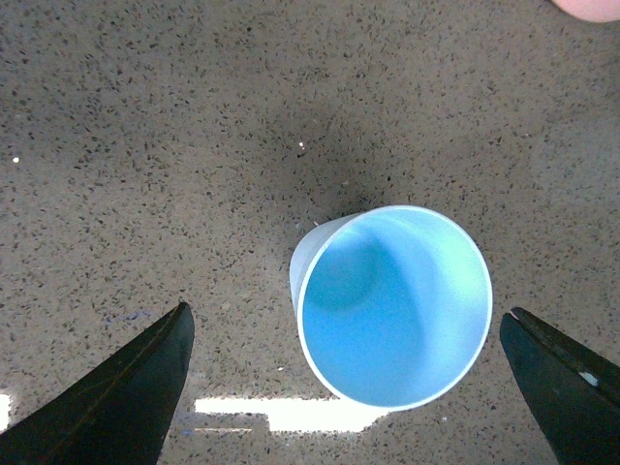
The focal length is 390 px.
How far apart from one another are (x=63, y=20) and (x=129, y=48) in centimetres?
3.1

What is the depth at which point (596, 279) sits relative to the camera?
257mm

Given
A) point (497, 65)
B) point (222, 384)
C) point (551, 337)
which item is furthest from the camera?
point (497, 65)

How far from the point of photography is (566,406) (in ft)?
0.260

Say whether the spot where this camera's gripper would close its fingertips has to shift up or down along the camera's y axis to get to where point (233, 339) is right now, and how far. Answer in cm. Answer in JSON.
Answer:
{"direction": "down", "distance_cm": 3.4}

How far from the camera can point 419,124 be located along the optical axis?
22.6cm

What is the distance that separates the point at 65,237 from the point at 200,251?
65 millimetres

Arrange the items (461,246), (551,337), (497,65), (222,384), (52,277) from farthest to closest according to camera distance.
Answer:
(497,65), (222,384), (52,277), (461,246), (551,337)

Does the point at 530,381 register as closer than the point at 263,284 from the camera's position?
Yes

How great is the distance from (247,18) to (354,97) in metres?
0.070

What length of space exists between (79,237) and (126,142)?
0.053 m

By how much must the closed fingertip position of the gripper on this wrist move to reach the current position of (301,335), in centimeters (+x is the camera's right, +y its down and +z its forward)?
(-1.2, 1.1, 2.6)

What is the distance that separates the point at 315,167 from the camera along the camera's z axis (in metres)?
0.215

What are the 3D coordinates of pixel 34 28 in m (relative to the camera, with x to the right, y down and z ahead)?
(-0.130, -0.099, 0.181)

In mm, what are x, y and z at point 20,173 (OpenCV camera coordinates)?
(-139, -31, 184)

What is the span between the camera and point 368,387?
0.147 meters

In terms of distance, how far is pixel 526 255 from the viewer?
24.5cm

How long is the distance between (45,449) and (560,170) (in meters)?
0.287

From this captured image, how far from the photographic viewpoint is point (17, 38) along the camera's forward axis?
7.10 inches

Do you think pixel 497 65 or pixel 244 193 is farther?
pixel 497 65

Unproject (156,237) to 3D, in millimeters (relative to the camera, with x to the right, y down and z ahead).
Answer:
(-79, 0, 199)

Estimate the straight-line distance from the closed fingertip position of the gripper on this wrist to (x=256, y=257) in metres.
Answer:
0.116

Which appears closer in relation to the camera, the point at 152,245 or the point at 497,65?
the point at 152,245

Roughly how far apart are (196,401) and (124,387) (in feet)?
0.505

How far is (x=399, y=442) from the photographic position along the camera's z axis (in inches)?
9.18

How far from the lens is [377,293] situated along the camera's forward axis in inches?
8.50

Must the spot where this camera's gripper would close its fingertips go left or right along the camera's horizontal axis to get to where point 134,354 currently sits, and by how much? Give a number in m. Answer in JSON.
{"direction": "left", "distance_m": 0.045}
